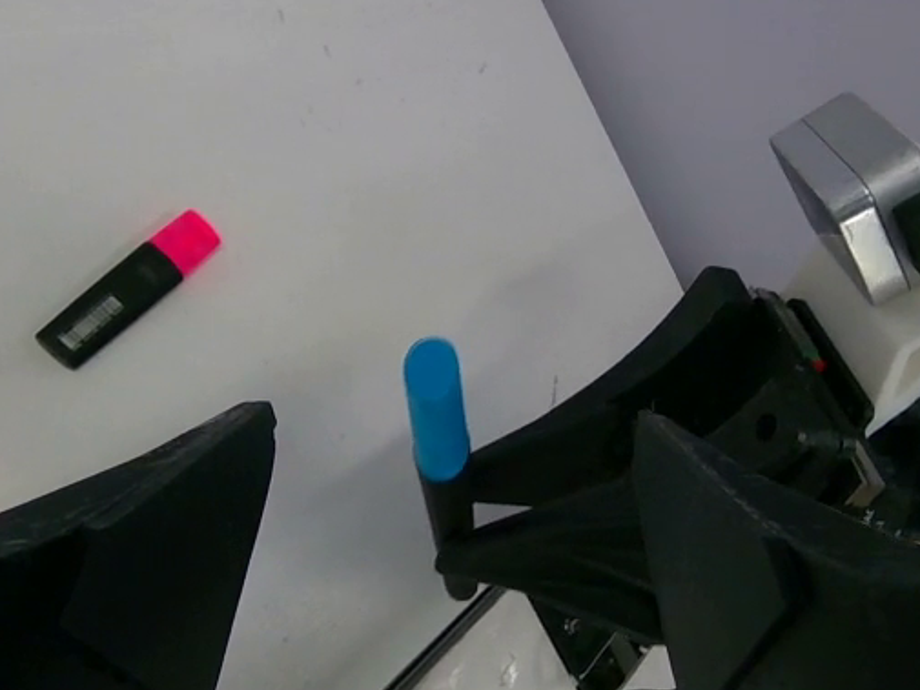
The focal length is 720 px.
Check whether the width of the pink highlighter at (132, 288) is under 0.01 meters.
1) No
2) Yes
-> 1)
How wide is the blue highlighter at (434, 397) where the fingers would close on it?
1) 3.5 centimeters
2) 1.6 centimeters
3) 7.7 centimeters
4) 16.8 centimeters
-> 2)
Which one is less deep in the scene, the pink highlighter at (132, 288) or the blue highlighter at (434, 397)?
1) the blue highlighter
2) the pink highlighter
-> 1)
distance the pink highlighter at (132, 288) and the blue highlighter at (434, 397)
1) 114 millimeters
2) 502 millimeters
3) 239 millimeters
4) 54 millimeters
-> 3)
